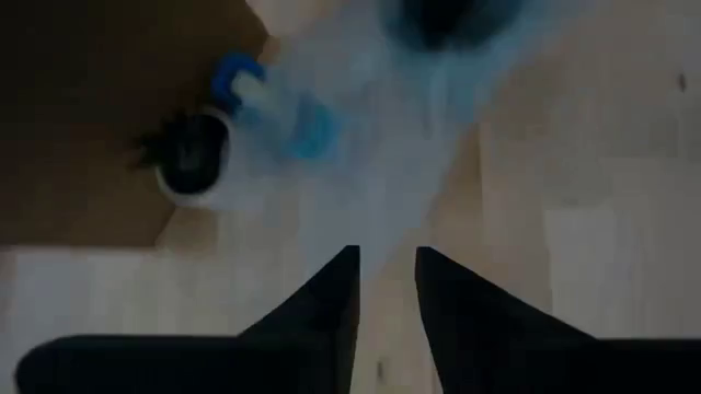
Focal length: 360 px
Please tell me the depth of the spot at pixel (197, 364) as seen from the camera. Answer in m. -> about 0.034 meters
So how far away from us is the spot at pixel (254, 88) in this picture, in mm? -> about 289 millimeters
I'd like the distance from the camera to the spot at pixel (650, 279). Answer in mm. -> about 235 millimeters
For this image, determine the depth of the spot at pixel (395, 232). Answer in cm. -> about 29.1 centimeters
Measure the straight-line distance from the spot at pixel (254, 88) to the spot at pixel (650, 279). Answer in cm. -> about 31.9 centimeters
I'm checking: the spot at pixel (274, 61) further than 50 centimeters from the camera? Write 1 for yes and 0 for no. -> 0
